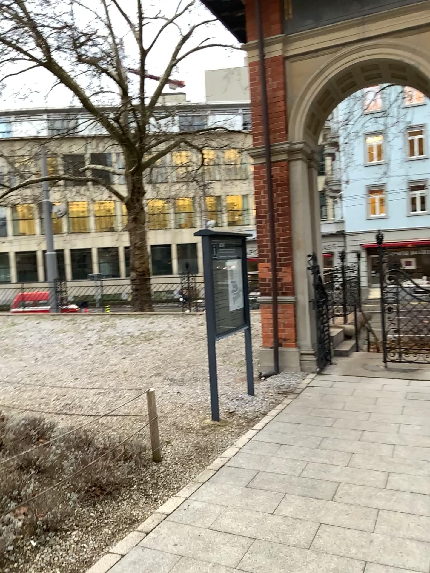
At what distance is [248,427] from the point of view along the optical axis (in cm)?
462

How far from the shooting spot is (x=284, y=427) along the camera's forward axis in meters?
4.55

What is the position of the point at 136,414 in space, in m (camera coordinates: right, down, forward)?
(-0.77, 1.34, 4.77)

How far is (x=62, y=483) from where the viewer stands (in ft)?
10.1

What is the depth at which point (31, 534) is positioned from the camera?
9.06 feet

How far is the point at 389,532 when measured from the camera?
267 centimetres

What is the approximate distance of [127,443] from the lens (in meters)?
3.55

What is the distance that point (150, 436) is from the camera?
12.3 ft

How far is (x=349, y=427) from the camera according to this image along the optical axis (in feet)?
14.6

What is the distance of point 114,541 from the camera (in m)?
2.69

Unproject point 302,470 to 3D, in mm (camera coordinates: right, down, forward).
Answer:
(655, 1410, 3539)

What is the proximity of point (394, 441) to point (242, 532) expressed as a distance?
76.5 inches

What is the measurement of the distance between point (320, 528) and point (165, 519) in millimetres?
919

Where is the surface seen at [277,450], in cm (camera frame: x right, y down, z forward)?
(53, 142, 397)
